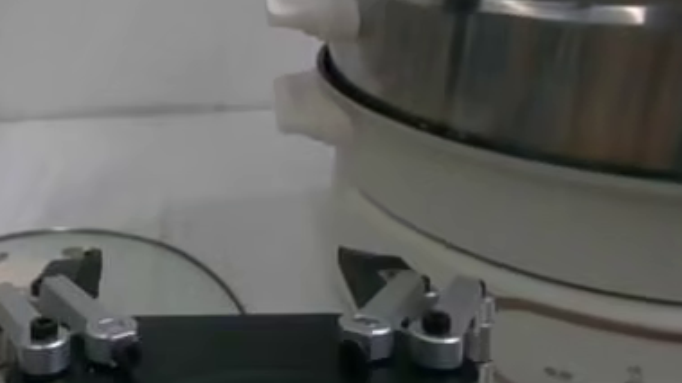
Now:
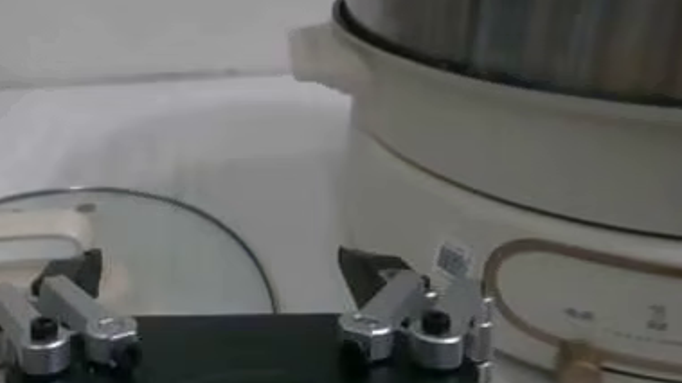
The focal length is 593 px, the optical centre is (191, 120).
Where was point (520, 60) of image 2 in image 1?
[498, 125]
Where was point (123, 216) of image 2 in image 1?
[108, 259]
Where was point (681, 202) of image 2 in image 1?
[654, 266]
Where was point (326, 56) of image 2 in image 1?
[310, 107]
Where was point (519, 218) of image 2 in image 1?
[502, 277]
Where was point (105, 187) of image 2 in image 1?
[90, 229]
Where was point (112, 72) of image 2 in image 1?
[100, 106]
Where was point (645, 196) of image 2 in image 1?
[619, 260]
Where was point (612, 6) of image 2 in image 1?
[584, 79]
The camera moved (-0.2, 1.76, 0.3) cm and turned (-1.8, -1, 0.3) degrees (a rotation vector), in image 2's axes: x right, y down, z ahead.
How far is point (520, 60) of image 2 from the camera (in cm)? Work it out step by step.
Same point in image 1: (498, 125)
Lens distortion: small
Without the rotation = (498, 125) rotated by (1.8, 1, -0.3) degrees = (511, 105)
Shift in y = 105 - 60 = 45 px
Pixels from centre = 105 - 120 = -15 px
Depth = (focal length * move down - pixels from centre * move ahead) / shift = (593 * 1.76 - (-15) * 0.3) / 45 = (1043.68 - (-4.5)) / 45 = 1048.18 / 45 = 23.3 cm
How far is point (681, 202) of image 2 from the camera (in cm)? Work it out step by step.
Same point in image 1: (654, 266)
Lens distortion: too large to triangulate
Depth by eye: about 22.2 cm
